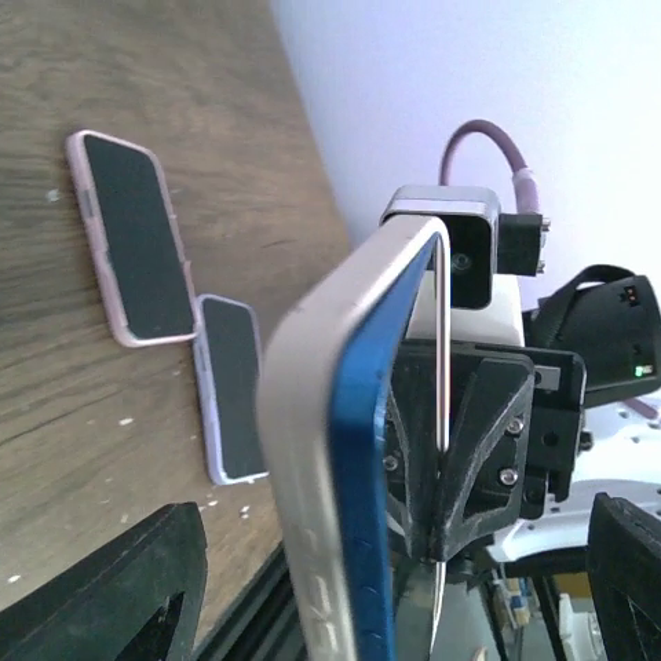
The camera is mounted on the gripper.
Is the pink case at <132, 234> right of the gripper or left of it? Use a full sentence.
In the photo, the pink case at <132, 234> is found to the left of the gripper.
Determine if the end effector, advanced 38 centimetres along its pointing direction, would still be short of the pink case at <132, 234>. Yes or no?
no
